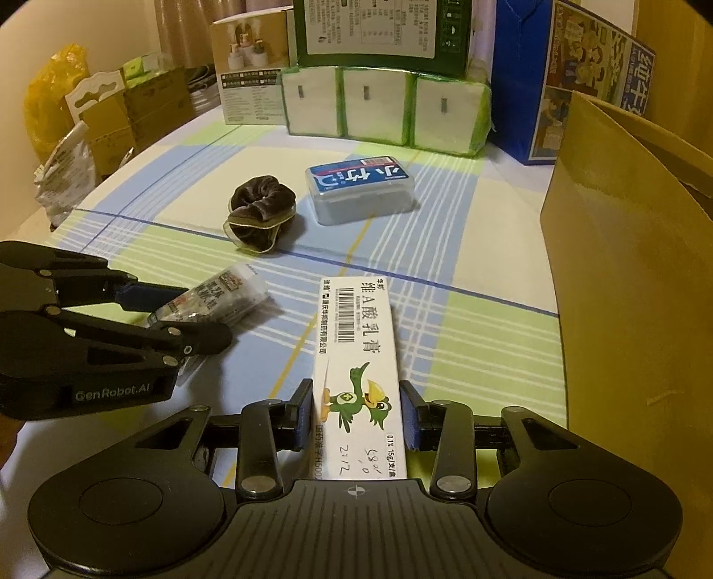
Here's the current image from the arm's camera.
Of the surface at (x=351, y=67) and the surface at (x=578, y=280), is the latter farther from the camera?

No.

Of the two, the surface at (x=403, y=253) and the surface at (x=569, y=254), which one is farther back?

The surface at (x=403, y=253).

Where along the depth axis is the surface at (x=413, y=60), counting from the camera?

Approx. 290 millimetres.

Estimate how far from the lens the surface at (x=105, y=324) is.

Approx. 114 millimetres.

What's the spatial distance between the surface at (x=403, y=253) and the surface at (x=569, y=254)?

Approx. 122 millimetres.

